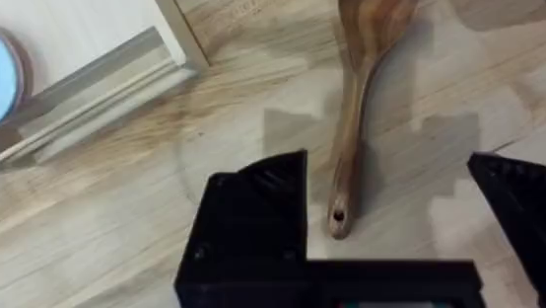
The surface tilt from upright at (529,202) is 24 deg.
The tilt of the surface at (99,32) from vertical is 89 deg.
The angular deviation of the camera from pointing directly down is 10 deg.
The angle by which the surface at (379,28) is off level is 7 deg.
